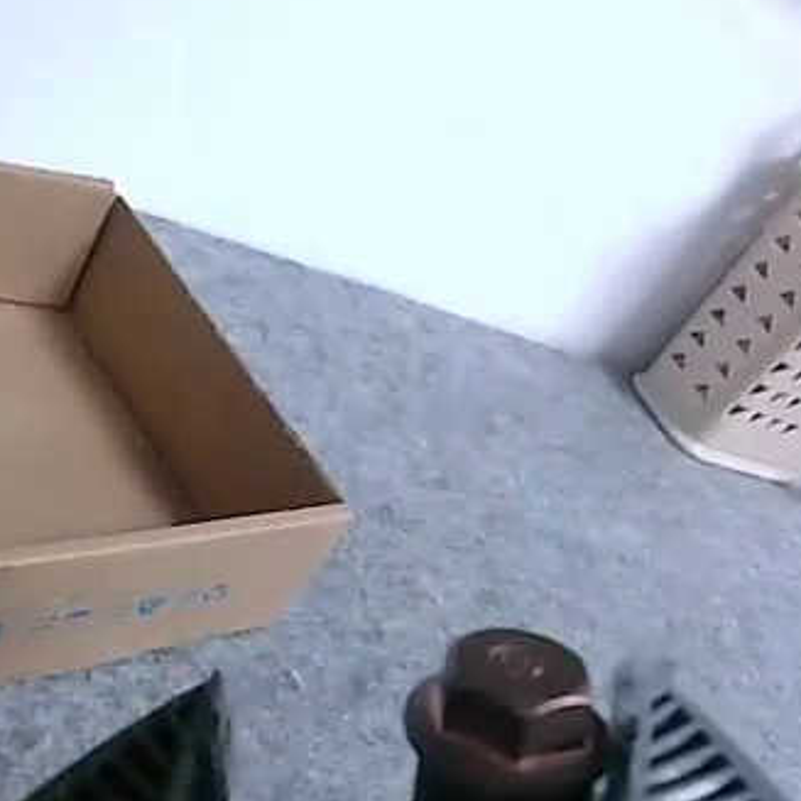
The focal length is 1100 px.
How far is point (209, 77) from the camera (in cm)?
44.8
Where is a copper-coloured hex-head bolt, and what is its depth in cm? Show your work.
Position in the image: (510, 726)
Opposite edges: (407, 715), (598, 715)
Span in pixels = 598 − 407 = 191 px
True span ≈ 2.0 cm
Depth = focal length × true span ÷ span in pixels = 1100 × 2.0 ÷ 191 = 11.5 cm
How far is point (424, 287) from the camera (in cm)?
56.4
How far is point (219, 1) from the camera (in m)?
0.425
